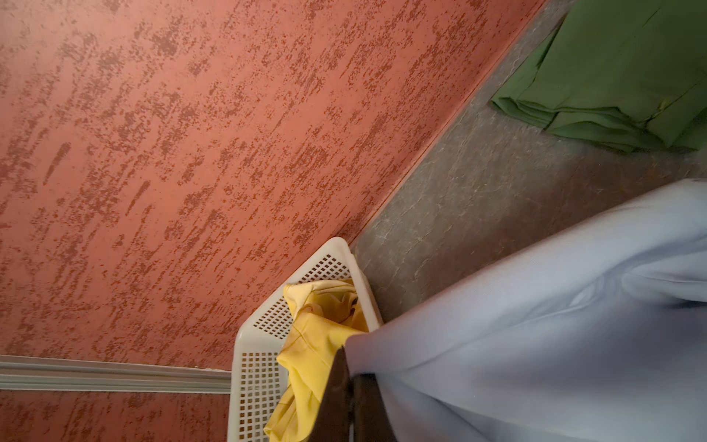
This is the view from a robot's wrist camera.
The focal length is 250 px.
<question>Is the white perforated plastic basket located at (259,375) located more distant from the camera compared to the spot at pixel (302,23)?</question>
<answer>yes</answer>
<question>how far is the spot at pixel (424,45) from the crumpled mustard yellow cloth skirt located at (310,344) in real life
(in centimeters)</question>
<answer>approx. 49.7 cm</answer>
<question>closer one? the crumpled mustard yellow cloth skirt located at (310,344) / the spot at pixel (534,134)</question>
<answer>the crumpled mustard yellow cloth skirt located at (310,344)</answer>
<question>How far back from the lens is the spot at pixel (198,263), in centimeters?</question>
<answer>approx. 46.7 cm</answer>
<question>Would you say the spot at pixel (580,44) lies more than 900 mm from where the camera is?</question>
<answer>no</answer>
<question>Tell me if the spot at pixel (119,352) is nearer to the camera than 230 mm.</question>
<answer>no</answer>
